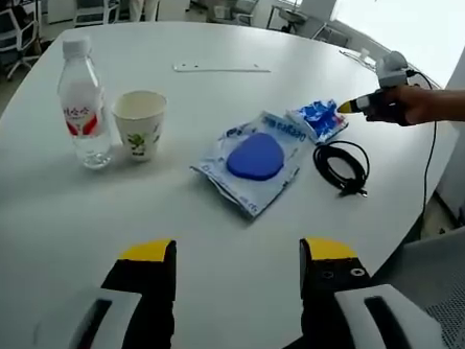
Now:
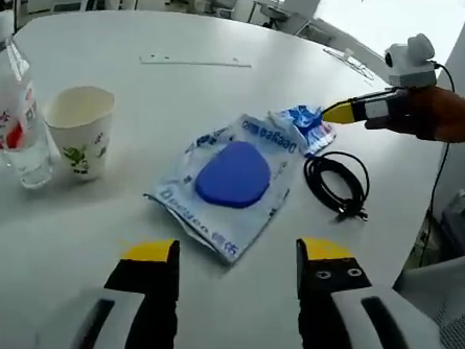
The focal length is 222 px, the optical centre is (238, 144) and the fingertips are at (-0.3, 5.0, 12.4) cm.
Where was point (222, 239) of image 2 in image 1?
[246, 201]
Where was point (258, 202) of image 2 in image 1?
[274, 177]
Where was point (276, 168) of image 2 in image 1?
[289, 153]
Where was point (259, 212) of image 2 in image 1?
[275, 184]
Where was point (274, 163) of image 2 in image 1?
[287, 149]
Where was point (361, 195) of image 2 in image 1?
[362, 176]
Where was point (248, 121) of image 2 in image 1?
[267, 117]
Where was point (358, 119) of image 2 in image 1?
[355, 111]
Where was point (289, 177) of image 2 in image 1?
[299, 159]
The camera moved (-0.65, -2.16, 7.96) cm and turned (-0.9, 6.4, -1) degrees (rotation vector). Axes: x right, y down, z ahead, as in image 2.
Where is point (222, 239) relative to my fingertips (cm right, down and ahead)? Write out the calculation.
Match in image 1: (246, 201)
Lens distortion: too large to triangulate
Estimated depth ≈ 19.0 cm
Right of the camera ≈ -1.4 cm
Down from the camera ≈ 8.7 cm
From the fingertips = (right, down, depth) - fingertips = (-1.4, 8.7, 19.0) - (-0.3, 5.0, 12.4) = (-1.1, 3.7, 6.6) cm
Between the fingers? no
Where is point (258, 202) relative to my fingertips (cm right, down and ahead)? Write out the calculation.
Match in image 1: (274, 177)
Lens distortion: small
With the camera's turn undone = (274, 177) rotated by (0.9, -6.4, 1) degrees = (248, 173)
Parallax in y = 173 - 202 = -29 px
Pixels from centre = 173 - 144 = 29 px
Depth = (focal length * move down - pixels from centre * move ahead) / parallax = (222 * (-2.16) - 29 * 7.96) / (-29) = (-479.52 - 230.84) / (-29) = -710.36 / (-29) = 24.5 cm
Right of the camera = (x - centre x) * depth / focal length = (258 - 238) * 24.5 / 222 = 2.2 cm
Down from the camera = (y - centre y) * depth / focal length = (202 - 144) * 24.5 / 222 = 6.4 cm
From the fingertips = (right, down, depth) - fingertips = (2.2, 6.4, 24.5) - (-0.3, 5.0, 12.4) = (2.5, 1.4, 12.1) cm
Between the fingers? no
